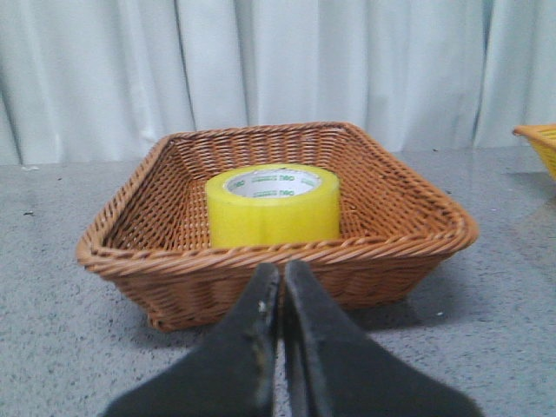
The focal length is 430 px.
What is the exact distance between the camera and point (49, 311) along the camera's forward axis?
0.30 metres

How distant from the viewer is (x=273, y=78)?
0.63 meters

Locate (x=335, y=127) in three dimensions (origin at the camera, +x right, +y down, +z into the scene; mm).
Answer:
(72, -81, 540)

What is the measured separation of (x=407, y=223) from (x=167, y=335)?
188 mm

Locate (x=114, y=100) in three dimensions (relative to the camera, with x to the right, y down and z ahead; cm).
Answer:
(-24.4, -13.5, 64.1)

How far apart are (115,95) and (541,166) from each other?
60.2 centimetres

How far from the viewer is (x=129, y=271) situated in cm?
22.5

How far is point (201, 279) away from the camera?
0.778 ft

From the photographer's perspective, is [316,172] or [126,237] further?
[316,172]

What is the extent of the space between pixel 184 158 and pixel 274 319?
46.3 centimetres

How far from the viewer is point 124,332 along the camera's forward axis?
279 mm

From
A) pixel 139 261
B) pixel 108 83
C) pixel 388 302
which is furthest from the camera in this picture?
pixel 108 83

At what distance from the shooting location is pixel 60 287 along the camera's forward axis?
1.089 ft

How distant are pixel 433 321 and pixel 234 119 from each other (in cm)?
45.1

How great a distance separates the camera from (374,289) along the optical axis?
10.76 inches

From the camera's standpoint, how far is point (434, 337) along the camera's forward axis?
26.5 centimetres

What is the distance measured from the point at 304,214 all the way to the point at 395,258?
0.09 m

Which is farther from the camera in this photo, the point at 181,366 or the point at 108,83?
the point at 108,83

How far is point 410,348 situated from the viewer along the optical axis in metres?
0.26

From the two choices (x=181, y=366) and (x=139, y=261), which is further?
(x=139, y=261)

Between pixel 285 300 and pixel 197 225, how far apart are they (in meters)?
0.32

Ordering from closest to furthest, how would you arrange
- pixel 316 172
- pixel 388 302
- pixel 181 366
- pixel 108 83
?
1. pixel 181 366
2. pixel 388 302
3. pixel 316 172
4. pixel 108 83

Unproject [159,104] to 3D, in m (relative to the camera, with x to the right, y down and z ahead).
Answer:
(-0.176, -0.127, 0.633)
